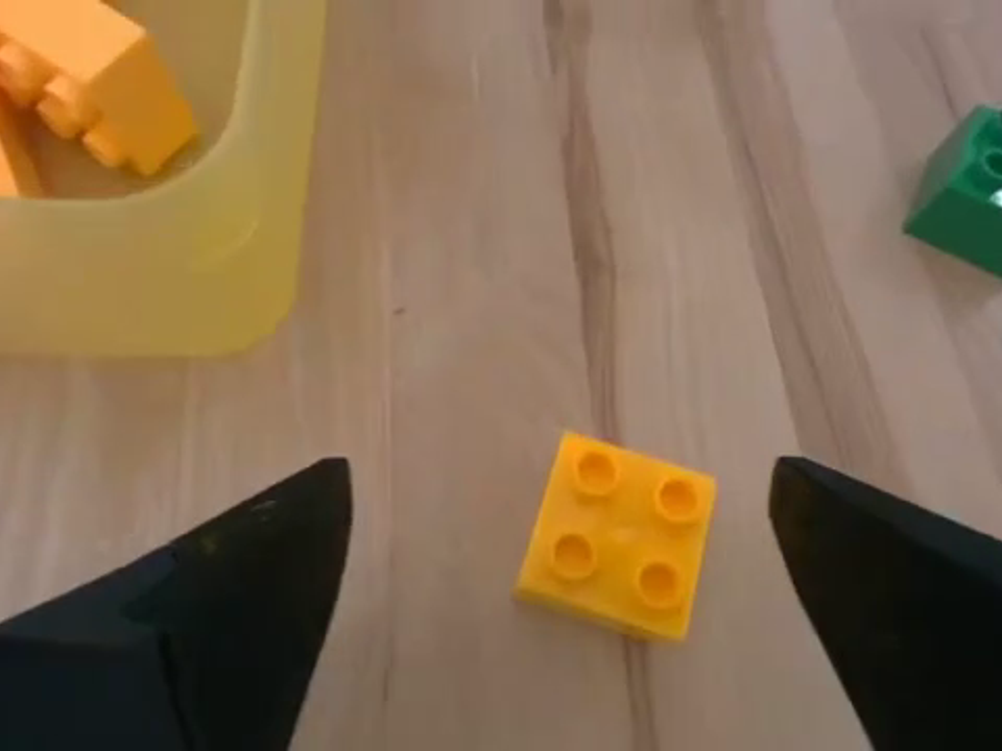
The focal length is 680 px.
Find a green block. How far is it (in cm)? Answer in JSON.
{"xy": [998, 192], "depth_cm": 16.3}
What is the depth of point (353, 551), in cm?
14.2
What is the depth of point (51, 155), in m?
0.18
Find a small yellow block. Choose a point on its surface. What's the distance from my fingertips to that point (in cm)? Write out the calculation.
Where the fingertips would meet: pixel (560, 500), depth ≈ 11.0 cm
Small yellow block: pixel (618, 530), depth ≈ 13.4 cm
Forward = object depth - fingertip depth = 13.4 - 11.0 = 2.4 cm
Right of the fingertips ≈ 1.4 cm
Down from the fingertips ≈ 1.0 cm
Total distance = √(forward² + right² + down²) = √(2.4² + 1.4² + 1.0²) = 3.0 cm
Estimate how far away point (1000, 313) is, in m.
0.17
